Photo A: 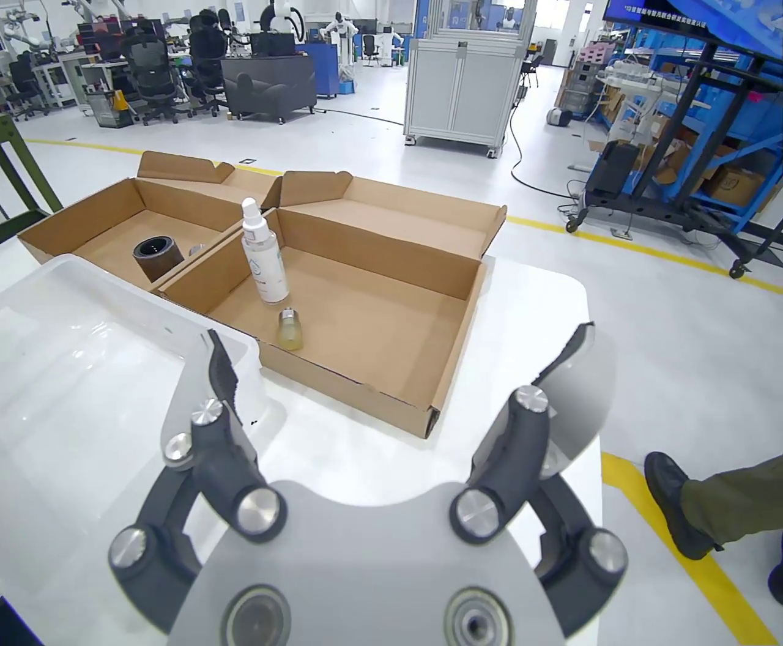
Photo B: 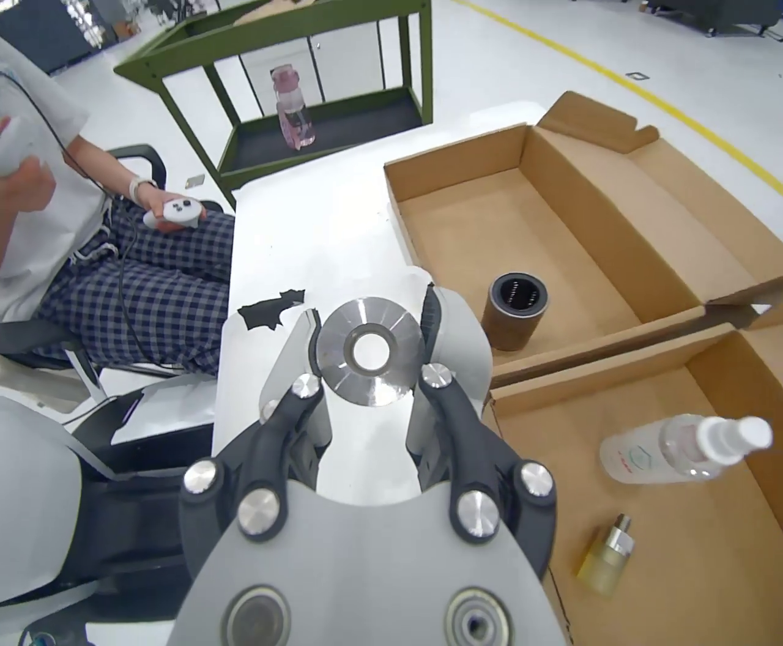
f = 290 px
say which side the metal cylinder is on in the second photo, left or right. right
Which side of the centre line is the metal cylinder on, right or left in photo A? left
